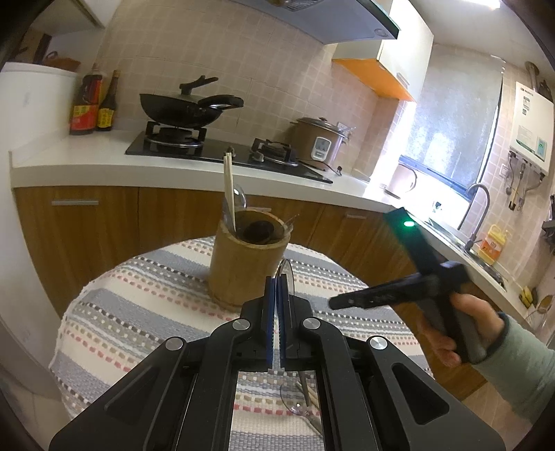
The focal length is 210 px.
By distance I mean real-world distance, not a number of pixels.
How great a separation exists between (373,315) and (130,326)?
42.6cm

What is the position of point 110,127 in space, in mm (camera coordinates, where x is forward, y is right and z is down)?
(622, -709, -436)

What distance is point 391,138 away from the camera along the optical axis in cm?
129.8

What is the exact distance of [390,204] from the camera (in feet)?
3.206

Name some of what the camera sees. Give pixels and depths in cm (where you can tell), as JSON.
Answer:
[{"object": "sink", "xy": [452, 236]}, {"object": "round striped table", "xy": [138, 312], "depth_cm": 23.1}, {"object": "rice cooker", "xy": [320, 142], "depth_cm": 98.3}, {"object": "clear plastic spoon", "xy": [287, 273]}, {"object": "bamboo utensil holder", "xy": [247, 260], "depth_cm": 24.8}]

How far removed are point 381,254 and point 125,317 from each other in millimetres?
1101

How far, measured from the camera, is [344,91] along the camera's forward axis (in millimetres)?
1146

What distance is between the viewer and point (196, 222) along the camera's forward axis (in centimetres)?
54.6

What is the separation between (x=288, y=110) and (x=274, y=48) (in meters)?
0.378

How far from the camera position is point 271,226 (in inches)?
10.30

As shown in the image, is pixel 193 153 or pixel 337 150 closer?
pixel 193 153

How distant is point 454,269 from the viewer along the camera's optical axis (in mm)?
159

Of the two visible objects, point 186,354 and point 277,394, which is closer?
point 186,354

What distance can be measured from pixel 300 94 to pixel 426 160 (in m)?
1.021

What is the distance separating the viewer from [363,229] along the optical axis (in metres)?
0.976

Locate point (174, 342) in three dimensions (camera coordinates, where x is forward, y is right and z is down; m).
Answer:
(0.065, -0.038, 0.042)

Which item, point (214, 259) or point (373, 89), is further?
point (373, 89)

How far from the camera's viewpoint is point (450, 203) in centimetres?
115.1
